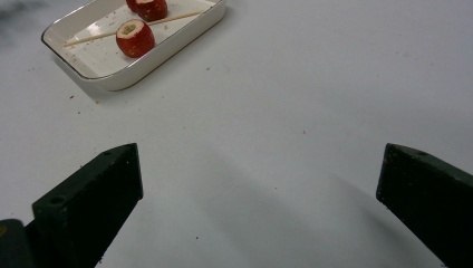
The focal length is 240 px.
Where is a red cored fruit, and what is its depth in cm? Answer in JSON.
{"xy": [135, 37], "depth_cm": 19.2}
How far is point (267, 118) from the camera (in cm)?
14.5
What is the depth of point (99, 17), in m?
0.269
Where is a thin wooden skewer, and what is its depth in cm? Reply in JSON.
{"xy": [74, 42], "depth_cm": 24.7}
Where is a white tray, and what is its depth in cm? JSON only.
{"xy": [96, 61], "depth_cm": 21.7}
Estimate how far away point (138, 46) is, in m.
0.196
